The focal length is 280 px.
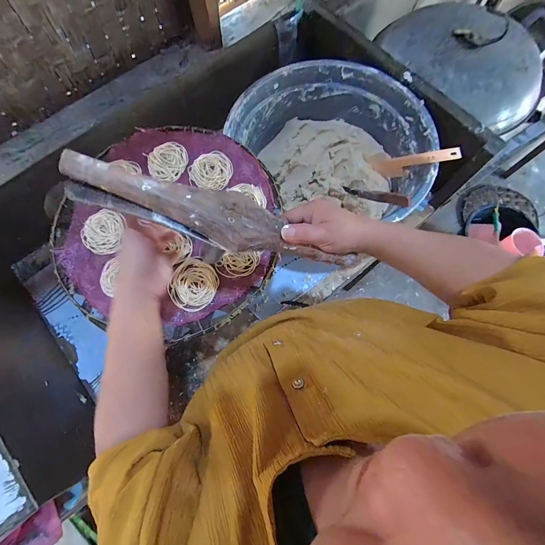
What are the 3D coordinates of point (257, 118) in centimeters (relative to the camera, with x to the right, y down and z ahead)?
(-4.0, -35.2, 67.4)

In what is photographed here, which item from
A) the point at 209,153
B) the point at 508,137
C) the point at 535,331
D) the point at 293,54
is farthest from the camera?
the point at 508,137

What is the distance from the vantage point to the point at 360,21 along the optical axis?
101.8cm

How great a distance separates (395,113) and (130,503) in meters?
0.798

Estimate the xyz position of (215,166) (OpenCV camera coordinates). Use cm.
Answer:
(-10.3, -18.4, 50.3)

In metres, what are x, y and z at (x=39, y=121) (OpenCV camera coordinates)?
(-0.561, -0.360, 0.660)

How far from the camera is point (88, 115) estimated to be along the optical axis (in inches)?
26.46

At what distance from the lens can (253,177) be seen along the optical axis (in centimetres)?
49.8

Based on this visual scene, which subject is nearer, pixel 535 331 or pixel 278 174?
pixel 535 331

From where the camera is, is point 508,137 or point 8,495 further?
point 508,137

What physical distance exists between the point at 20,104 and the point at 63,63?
0.134m

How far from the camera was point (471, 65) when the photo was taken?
78.1cm

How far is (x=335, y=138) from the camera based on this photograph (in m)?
0.723

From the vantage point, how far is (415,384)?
0.220 metres

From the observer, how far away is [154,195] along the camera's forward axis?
0.906ft

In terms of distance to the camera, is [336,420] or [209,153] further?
[209,153]

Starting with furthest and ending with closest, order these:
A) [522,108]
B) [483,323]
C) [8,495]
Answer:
[522,108]
[8,495]
[483,323]

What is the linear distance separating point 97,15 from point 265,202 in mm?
560

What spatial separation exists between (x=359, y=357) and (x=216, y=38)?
812 mm

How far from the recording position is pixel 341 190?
701mm

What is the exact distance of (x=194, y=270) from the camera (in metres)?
0.444

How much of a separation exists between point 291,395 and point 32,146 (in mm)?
807

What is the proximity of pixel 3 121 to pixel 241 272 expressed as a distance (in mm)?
677
